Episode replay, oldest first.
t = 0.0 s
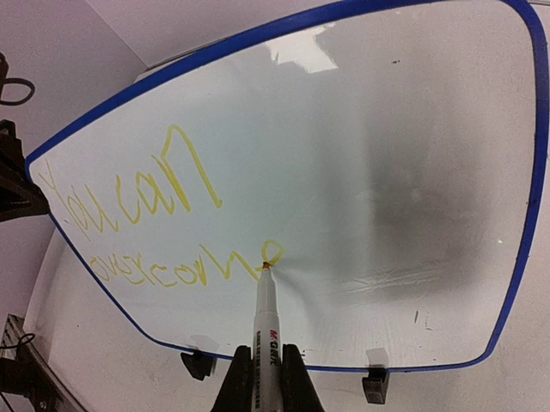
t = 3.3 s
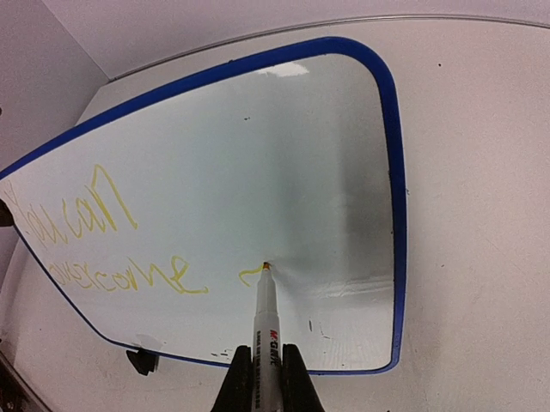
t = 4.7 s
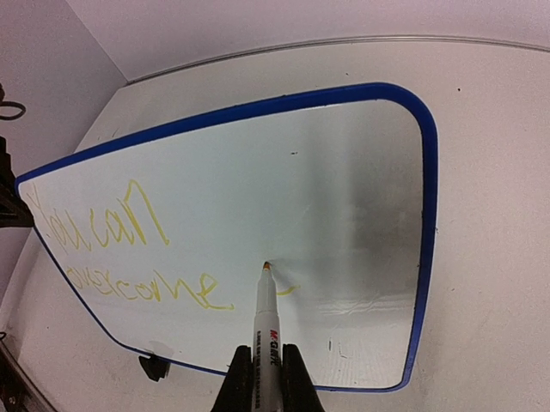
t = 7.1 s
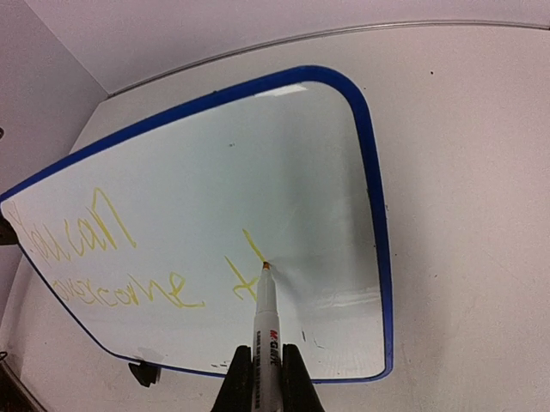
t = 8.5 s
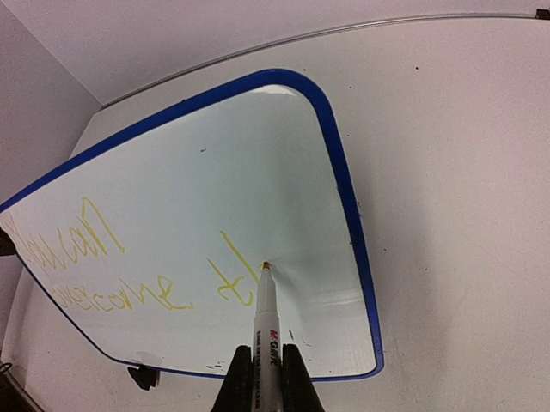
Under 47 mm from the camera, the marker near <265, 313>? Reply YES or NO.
NO.
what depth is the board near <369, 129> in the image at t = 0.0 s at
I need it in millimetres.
90
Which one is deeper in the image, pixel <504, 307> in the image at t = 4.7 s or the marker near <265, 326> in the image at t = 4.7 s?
pixel <504, 307> in the image at t = 4.7 s
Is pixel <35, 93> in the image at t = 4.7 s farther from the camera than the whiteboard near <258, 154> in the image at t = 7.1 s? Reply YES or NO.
YES.
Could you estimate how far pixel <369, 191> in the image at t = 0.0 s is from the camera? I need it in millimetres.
103
